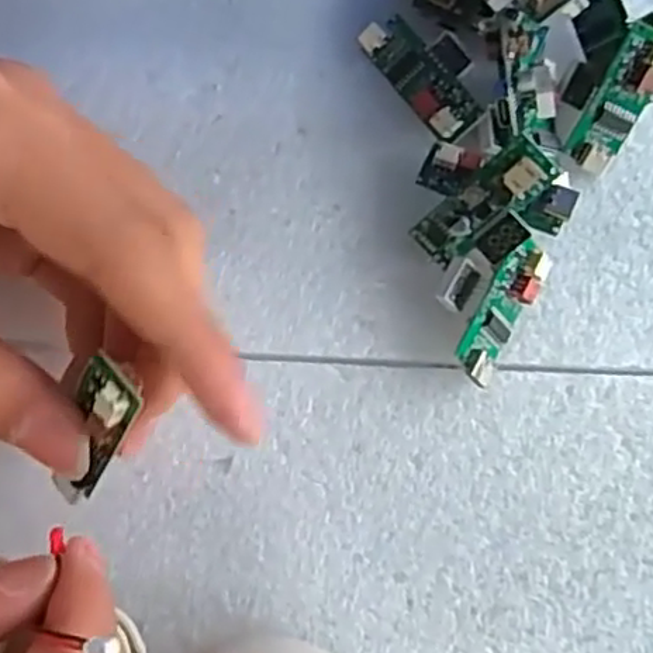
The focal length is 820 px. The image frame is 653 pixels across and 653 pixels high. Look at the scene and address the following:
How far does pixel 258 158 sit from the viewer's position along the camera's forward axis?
22.0 cm

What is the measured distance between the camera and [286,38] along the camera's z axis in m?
0.226

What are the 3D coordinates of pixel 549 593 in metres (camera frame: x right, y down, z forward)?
(0.053, 0.063, 0.214)

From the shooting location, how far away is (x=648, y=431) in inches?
8.65

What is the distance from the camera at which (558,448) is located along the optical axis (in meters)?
0.217

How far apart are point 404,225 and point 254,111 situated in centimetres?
5.1

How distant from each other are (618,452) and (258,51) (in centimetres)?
14.1

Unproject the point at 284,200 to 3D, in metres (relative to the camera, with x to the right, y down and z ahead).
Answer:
(-0.011, -0.034, 0.220)

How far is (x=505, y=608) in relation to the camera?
21.3cm

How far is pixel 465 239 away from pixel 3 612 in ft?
0.446

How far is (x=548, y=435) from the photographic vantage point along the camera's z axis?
21.7cm

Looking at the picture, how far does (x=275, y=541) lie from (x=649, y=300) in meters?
0.115

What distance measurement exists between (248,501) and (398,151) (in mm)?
100

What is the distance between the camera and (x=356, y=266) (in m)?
0.221

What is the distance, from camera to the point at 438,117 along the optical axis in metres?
0.219

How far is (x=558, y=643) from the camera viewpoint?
0.213m

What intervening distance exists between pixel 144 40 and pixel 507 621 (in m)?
0.179

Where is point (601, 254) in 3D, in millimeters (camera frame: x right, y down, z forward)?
(73, -20, 227)
